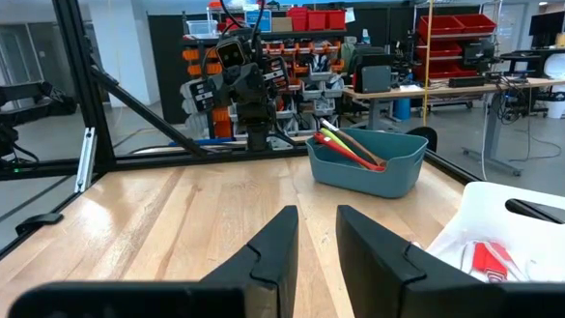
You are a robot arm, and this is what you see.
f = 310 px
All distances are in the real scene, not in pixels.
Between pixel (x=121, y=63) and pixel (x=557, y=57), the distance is 566 centimeters.
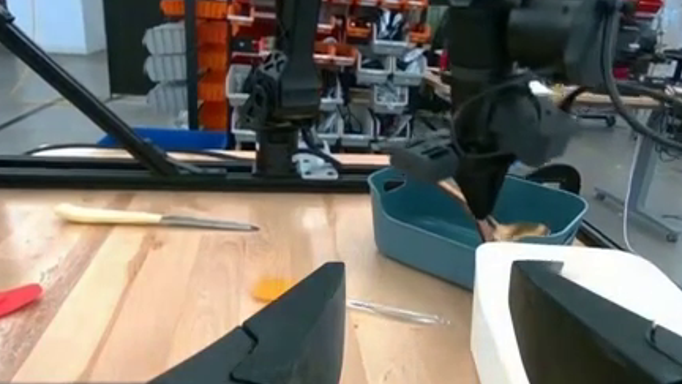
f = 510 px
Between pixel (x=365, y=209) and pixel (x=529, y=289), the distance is 56 centimeters.
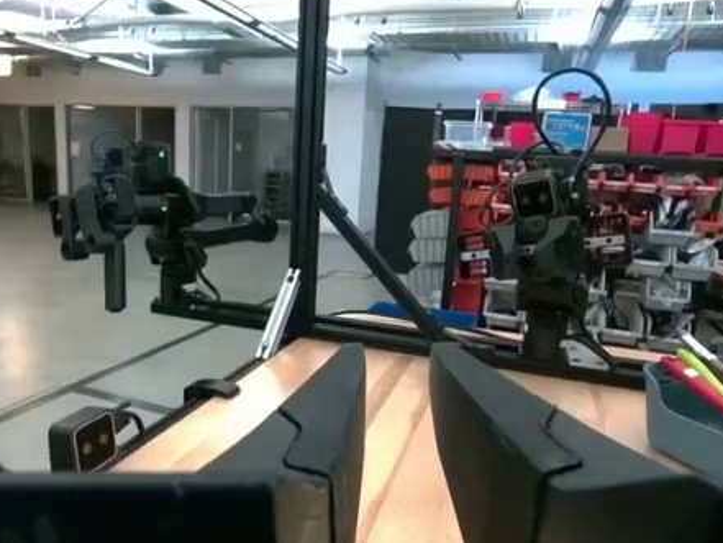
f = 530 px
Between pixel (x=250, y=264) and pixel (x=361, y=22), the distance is 260 centimeters.
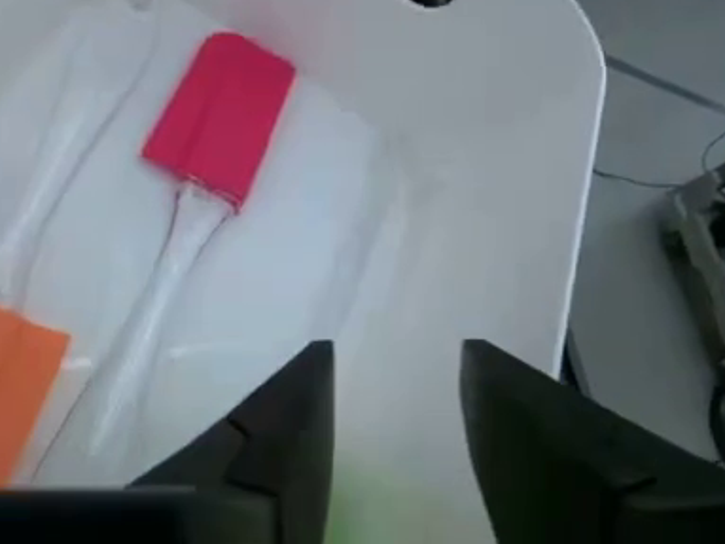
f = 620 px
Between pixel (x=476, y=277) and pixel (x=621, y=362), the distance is 174 centimeters.
